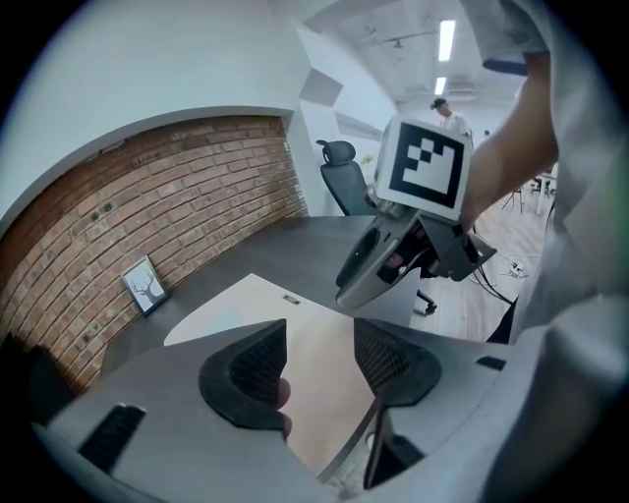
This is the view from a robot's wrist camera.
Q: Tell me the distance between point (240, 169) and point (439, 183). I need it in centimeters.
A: Around 87.0 centimeters, point to point.
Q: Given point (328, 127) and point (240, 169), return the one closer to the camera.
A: Point (240, 169) sits closer.
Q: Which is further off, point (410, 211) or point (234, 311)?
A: It's point (234, 311).
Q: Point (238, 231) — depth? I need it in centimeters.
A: 73.1 centimeters, roughly.
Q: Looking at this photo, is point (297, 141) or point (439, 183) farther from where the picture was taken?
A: I'd go with point (297, 141).
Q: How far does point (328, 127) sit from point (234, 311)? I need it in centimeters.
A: 122.5 centimeters or so.
